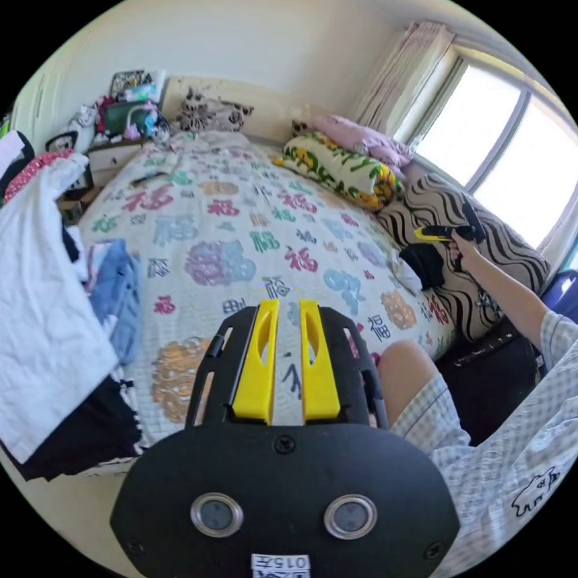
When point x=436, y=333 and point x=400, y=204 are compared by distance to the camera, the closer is point x=436, y=333.
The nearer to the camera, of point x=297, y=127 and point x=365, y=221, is point x=365, y=221.
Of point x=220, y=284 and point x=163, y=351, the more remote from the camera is point x=220, y=284.
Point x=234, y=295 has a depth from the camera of 0.474 meters.
